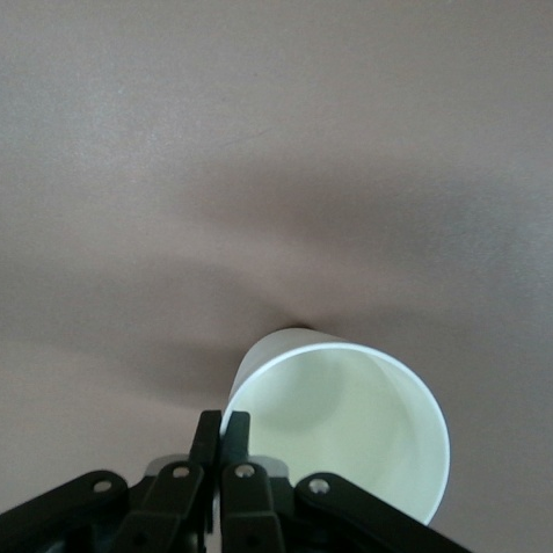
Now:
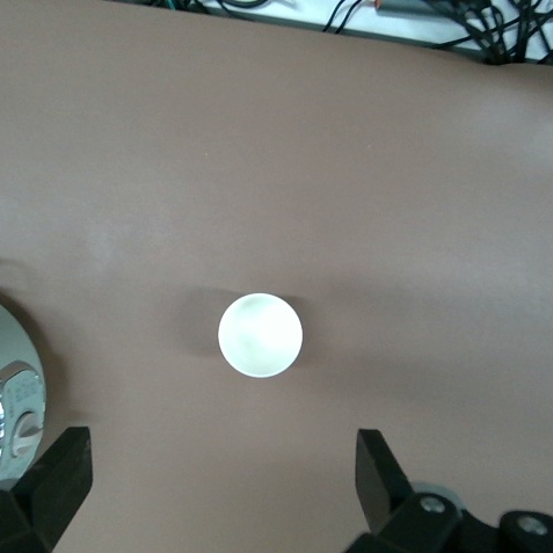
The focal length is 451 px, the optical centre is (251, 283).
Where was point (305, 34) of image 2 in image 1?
out of view
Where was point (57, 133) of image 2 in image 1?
out of view
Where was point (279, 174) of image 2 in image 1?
[395, 41]
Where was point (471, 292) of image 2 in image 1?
out of view
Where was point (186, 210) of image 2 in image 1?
[156, 108]
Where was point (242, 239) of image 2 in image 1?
[283, 194]
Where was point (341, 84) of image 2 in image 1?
out of view
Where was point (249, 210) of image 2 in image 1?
[308, 126]
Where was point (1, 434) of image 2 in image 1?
out of view
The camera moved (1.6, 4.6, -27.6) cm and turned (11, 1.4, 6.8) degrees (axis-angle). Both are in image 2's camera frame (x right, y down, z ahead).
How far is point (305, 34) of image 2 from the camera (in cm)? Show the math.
In image 1: out of view, so can't triangulate
Depth by eye ≈ 48.1 cm
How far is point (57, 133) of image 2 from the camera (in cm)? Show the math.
In image 1: out of view, so can't triangulate
Depth by eye ≈ 48.0 cm
